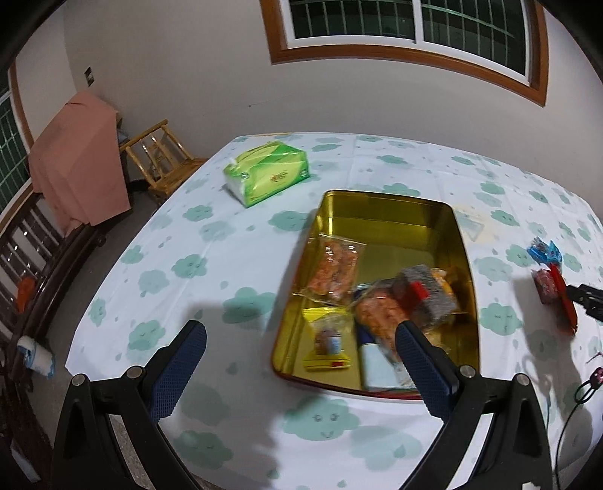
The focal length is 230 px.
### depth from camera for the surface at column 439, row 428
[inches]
about 5.5 inches

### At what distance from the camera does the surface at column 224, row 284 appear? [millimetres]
about 281 millimetres

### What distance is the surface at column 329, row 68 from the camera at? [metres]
about 0.867 metres

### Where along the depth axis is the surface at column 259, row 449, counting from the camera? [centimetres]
about 15.3 centimetres

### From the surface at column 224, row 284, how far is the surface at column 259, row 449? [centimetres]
about 19.7 centimetres

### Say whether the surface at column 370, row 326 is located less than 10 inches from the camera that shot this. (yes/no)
yes

